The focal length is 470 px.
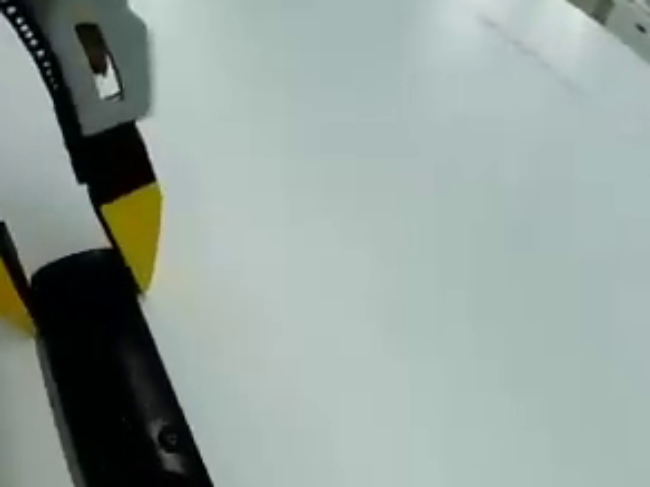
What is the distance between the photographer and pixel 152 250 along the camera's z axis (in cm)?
15.8

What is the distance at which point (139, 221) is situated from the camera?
14.8 cm

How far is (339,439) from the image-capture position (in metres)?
0.151

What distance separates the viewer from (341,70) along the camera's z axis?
0.321 m

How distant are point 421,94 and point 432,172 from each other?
3.56 inches

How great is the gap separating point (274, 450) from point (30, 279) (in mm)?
123

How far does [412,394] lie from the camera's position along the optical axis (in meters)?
0.168

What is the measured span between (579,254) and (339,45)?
224 millimetres

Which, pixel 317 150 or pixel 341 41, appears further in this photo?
pixel 341 41

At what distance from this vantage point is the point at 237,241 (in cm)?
19.8

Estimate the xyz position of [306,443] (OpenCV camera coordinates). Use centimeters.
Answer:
(-0.5, 6.6, 14.7)

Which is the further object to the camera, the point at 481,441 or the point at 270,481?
the point at 481,441

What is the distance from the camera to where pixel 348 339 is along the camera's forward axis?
17.8 cm

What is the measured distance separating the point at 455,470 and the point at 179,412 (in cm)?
10.1

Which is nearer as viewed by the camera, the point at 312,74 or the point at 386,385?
the point at 386,385

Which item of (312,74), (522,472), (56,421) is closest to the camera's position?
(56,421)

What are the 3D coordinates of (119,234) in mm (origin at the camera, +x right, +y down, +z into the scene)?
(-67, -5, 147)

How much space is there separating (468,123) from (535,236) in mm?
99

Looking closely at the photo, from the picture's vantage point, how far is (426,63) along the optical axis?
36.2 cm

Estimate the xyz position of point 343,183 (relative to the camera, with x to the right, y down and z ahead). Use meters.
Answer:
(0.010, -0.030, 0.236)

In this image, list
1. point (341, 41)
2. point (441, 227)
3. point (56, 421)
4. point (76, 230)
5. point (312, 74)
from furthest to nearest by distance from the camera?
1. point (341, 41)
2. point (312, 74)
3. point (441, 227)
4. point (76, 230)
5. point (56, 421)

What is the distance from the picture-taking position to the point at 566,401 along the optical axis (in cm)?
18.4

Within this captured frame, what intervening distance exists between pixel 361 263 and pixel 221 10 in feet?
0.951
